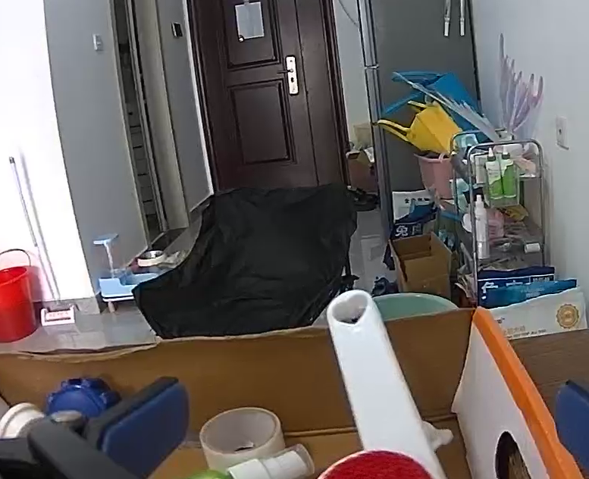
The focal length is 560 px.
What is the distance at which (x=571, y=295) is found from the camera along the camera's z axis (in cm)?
142.0

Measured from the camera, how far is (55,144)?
2473mm

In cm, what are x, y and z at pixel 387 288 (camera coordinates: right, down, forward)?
(37.7, 19.9, 227.0)

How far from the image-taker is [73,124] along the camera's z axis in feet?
8.595

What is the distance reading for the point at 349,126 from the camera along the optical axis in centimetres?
445.9

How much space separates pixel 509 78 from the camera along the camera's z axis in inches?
79.26

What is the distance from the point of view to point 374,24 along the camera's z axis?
2.641 m

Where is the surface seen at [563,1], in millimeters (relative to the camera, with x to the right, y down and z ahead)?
(718, -665, 1327)

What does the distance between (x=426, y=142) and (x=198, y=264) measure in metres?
1.254

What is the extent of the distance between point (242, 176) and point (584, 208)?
11.611 ft

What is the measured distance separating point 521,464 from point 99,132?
119.11 inches

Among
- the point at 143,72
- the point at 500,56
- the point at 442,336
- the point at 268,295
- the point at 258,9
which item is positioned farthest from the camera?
the point at 258,9

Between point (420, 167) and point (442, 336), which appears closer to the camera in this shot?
point (442, 336)

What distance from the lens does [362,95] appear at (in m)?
4.380

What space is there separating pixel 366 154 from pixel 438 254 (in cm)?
211.4

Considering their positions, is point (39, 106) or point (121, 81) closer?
point (39, 106)

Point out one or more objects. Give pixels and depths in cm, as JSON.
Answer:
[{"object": "lint brush", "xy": [384, 461], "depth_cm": 19.4}, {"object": "cardboard box", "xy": [236, 363], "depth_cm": 30.8}]

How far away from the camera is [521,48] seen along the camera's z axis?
5.968 feet
